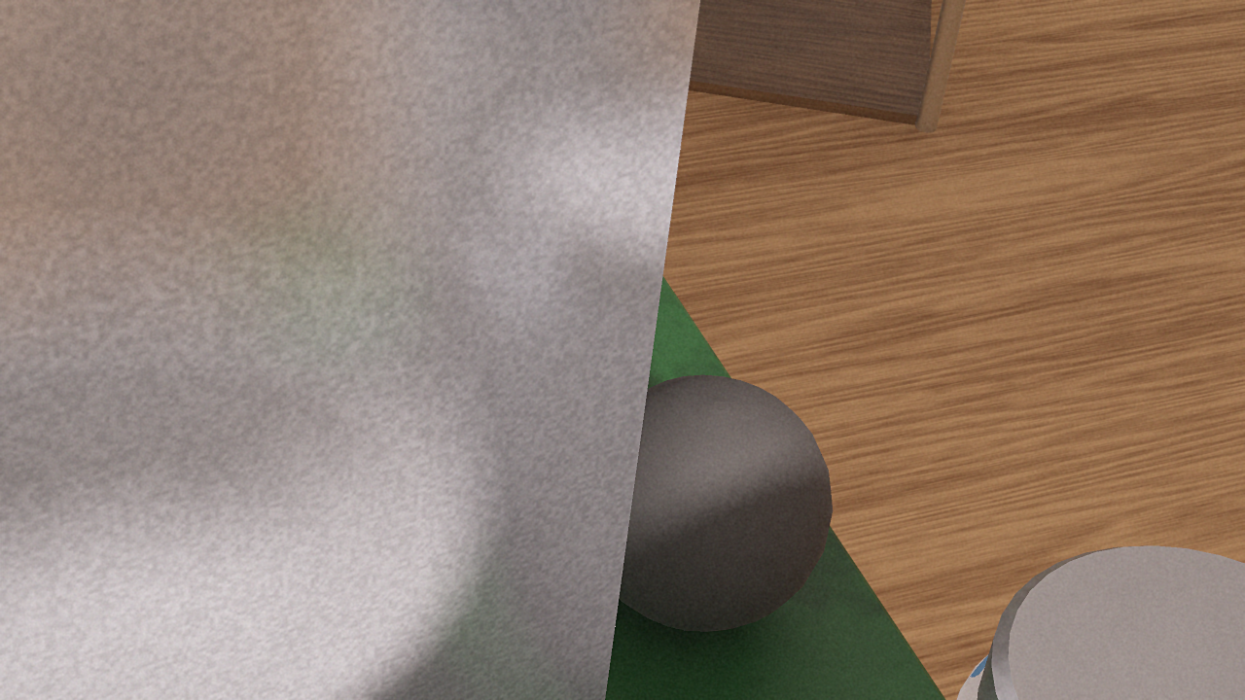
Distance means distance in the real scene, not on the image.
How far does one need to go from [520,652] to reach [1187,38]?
1978 millimetres

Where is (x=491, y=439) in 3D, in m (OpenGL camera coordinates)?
(-0.019, -0.013, -0.295)

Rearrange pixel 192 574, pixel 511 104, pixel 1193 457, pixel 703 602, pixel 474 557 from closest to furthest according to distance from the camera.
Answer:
1. pixel 511 104
2. pixel 192 574
3. pixel 474 557
4. pixel 703 602
5. pixel 1193 457

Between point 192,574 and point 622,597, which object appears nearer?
point 192,574

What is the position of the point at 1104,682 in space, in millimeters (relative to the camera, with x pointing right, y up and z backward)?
(69, -47, -293)

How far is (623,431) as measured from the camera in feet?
1.015

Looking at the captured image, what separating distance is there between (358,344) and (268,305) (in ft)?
0.053

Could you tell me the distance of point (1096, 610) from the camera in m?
0.305

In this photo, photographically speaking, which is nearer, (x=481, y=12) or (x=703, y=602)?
(x=481, y=12)

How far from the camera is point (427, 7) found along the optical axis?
0.800 ft

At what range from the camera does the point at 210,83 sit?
9.23 inches

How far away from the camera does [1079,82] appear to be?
2.078m

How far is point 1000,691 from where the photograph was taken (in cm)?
29.2

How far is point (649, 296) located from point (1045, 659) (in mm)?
77

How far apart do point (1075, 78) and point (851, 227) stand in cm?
39.0

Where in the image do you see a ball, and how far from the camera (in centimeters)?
(722, 506), 41.4 centimeters

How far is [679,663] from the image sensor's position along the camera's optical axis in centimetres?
44.1

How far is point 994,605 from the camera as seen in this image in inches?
58.34
